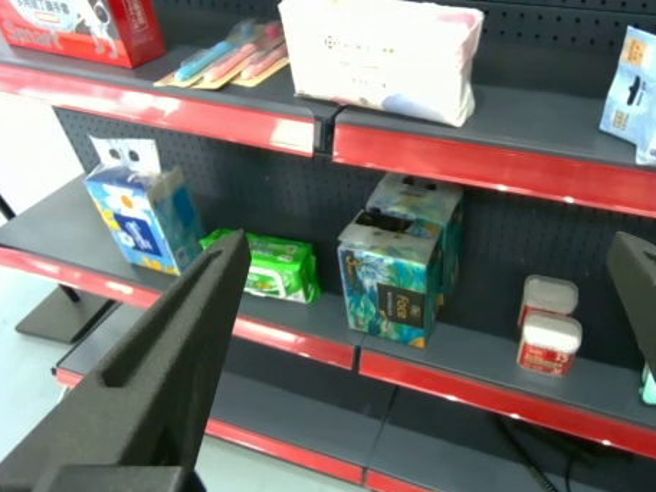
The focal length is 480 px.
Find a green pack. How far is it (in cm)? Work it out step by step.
Position in the image: (284, 263)
Edge pixels: (277, 297), (286, 240)
Size in pixels = sqrt((286 - 277)^2 + (297 - 240)^2) = 58 px
Physical size ≈ 9.4 cm
Depth = focal length * physical size / size in pixels = 480 * 9.4 / 58 = 77.8 cm
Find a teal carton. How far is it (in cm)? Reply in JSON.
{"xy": [140, 193], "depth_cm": 72.6}
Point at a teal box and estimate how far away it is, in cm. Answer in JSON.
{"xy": [389, 258], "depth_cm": 63.7}
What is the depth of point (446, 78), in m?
0.450
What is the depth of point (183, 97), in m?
0.536
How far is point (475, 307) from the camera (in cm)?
80.7
